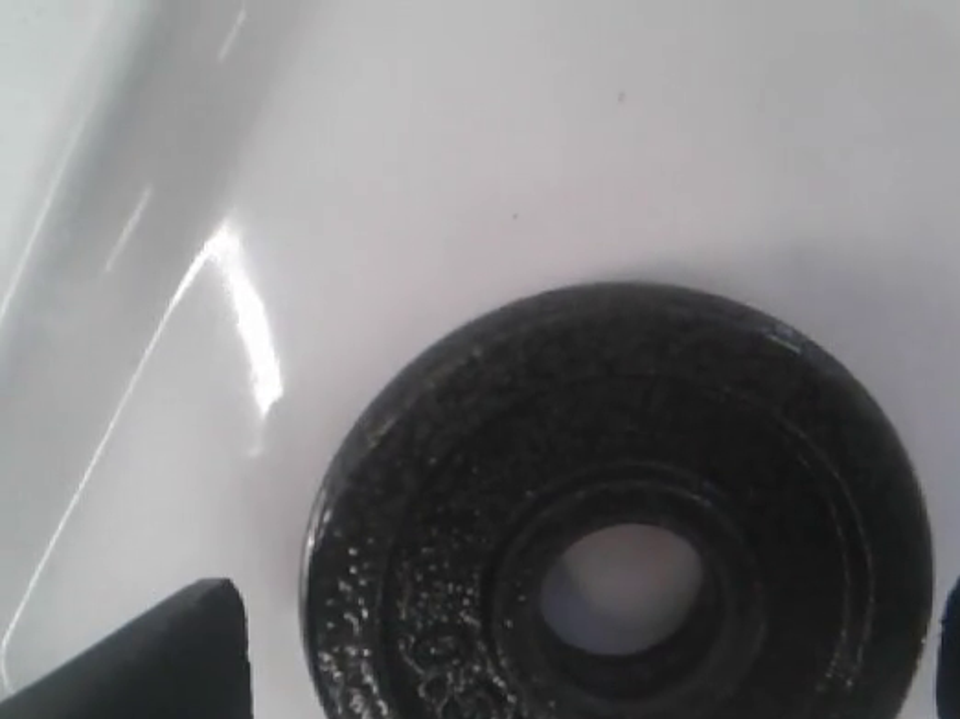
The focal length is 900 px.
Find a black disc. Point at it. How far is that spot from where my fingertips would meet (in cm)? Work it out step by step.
Where the fingertips would meet: at (598, 642), depth ≈ 12.0 cm
Black disc: at (578, 412), depth ≈ 12.5 cm
Forward = object depth - fingertip depth = 12.5 - 12.0 = 0.5 cm
Right of the fingertips ≈ -0.3 cm
Down from the fingertips ≈ -3.0 cm
Distance = √(forward² + right² + down²) = √(0.5² + (-0.3)² + (-3.0)²) = 3.1 cm
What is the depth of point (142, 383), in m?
0.14
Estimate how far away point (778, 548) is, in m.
0.13
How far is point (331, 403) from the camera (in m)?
0.14
